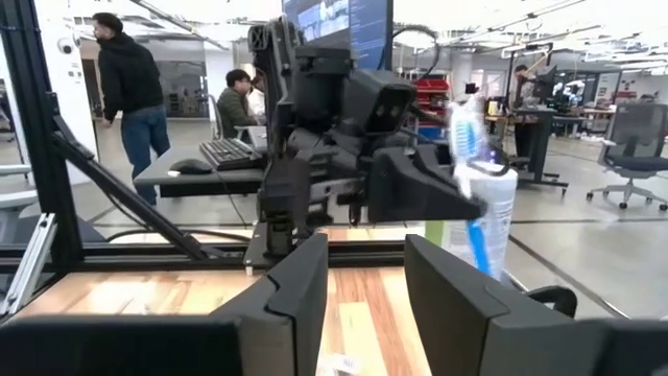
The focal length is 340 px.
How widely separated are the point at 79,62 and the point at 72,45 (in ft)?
0.515

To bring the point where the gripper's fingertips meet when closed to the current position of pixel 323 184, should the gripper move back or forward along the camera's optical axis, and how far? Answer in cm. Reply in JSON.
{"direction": "forward", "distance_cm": 14.1}

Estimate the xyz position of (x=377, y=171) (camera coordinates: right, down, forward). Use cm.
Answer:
(3.2, -1.2, 25.6)

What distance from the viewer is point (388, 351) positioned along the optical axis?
0.413m

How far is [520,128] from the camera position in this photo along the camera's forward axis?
421.0 centimetres

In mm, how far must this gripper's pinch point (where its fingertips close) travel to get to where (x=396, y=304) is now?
433

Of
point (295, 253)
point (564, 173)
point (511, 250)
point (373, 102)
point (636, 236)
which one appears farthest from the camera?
point (564, 173)

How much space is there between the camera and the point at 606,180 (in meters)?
4.414

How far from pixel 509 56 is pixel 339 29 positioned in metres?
5.043

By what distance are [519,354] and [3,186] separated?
248.6 centimetres

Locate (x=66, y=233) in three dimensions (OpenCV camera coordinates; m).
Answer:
(-0.439, 0.075, 0.546)

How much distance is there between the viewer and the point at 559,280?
2160 millimetres

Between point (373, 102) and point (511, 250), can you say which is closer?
point (373, 102)

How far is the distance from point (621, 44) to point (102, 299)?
21.396 feet

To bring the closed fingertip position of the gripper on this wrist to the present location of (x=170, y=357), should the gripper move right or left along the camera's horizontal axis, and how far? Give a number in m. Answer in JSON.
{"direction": "left", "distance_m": 0.028}

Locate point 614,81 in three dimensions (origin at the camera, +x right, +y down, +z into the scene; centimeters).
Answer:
(408.5, -154.3, 487.9)

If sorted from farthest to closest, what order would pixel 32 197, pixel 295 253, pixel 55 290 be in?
1. pixel 32 197
2. pixel 55 290
3. pixel 295 253

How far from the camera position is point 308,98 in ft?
1.062

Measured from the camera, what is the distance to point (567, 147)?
5.539 m

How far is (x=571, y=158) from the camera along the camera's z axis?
17.418ft

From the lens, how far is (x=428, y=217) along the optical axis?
24.7cm

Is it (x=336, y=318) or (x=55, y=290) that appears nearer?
(x=336, y=318)

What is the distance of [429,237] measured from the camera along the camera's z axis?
456 mm

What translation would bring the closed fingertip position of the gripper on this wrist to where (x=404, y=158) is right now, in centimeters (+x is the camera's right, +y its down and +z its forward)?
(4.4, -4.2, 15.5)

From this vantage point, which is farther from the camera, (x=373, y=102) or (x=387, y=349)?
(x=387, y=349)

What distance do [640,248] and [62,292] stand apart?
11.526 feet

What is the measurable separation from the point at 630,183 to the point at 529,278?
8.176ft
